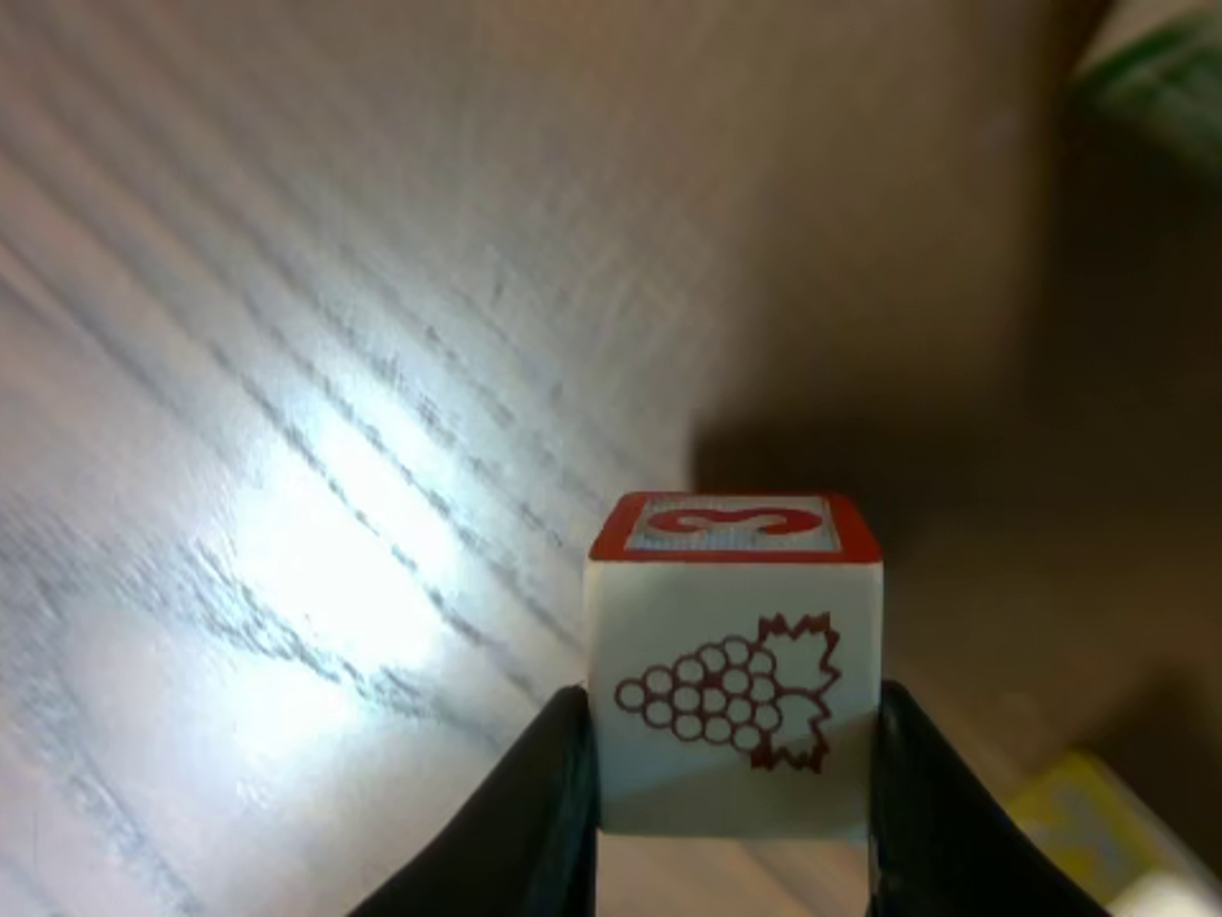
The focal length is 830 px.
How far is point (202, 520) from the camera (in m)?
0.114
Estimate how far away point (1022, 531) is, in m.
0.114
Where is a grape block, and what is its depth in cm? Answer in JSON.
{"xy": [731, 648], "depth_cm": 8.4}
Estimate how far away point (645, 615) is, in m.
0.084
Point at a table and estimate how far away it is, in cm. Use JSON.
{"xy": [294, 383], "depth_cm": 11.0}
